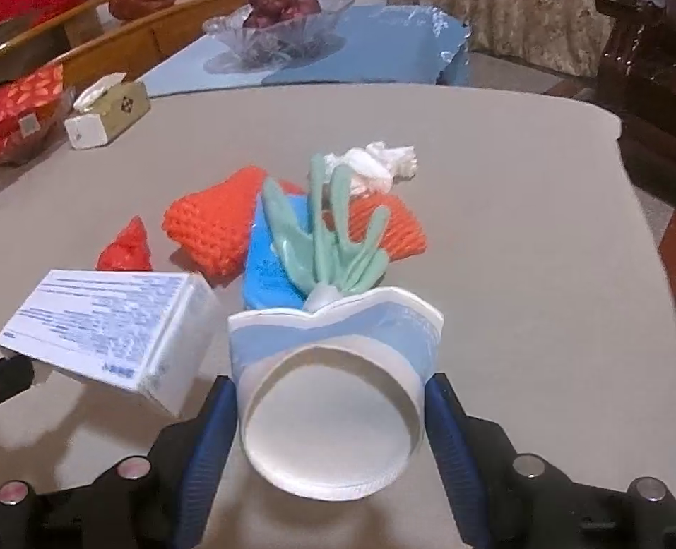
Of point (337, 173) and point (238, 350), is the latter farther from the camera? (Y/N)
N

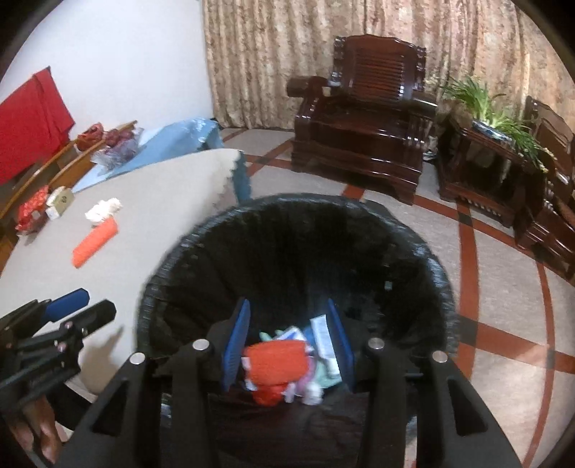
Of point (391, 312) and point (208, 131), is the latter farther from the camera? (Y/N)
Y

